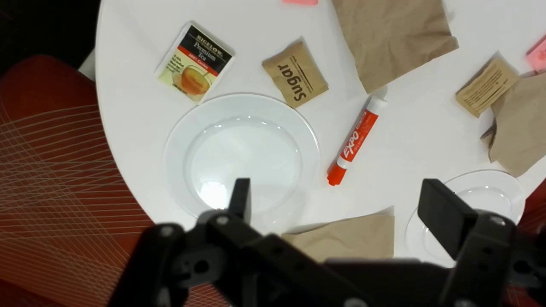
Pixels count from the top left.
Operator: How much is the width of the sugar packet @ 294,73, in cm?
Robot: approximately 4.7 cm
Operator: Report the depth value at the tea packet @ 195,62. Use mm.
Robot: approximately 309 mm
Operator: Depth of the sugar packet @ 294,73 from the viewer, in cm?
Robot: approximately 32.9 cm
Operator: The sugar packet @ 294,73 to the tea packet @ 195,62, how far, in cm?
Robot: approximately 10.2 cm
